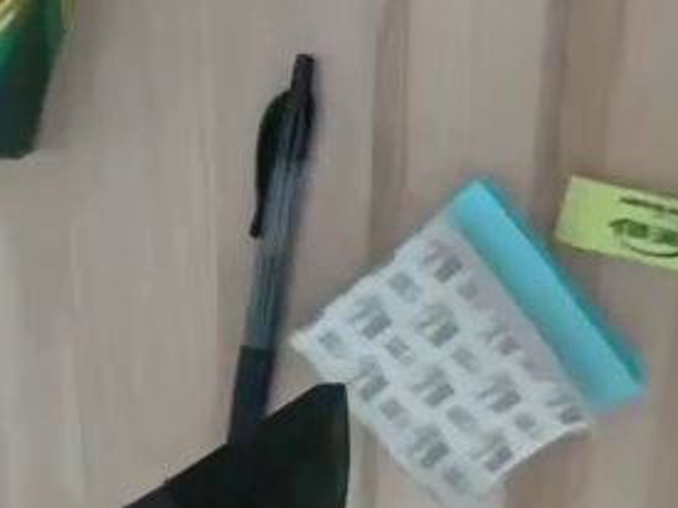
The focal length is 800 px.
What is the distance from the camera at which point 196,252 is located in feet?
0.831

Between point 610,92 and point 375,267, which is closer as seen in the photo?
point 610,92

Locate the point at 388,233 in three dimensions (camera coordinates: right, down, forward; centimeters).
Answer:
(1.5, -0.6, 24.0)

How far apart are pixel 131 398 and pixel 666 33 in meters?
0.198

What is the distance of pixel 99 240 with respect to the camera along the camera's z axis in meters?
0.258

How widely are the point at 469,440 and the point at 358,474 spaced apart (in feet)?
0.139

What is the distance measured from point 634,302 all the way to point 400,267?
2.82 inches

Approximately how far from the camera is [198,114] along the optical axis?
9.58 inches

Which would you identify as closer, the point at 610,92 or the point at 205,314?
the point at 610,92

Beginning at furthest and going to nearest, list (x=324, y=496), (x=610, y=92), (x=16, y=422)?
1. (x=16, y=422)
2. (x=610, y=92)
3. (x=324, y=496)

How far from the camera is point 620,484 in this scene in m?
0.244

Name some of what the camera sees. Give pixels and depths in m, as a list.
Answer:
- black pen [269,225]: 0.241 m
- pastel eraser block [647,228]: 0.219 m

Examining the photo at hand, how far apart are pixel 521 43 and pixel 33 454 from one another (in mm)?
206

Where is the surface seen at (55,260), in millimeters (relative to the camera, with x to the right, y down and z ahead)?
(-86, 2, 262)

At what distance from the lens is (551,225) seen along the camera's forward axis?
23.1 cm

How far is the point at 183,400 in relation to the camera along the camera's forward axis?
0.870 feet

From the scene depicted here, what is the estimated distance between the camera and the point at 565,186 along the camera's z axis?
0.746 feet

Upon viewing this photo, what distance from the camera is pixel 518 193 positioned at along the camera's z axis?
230mm
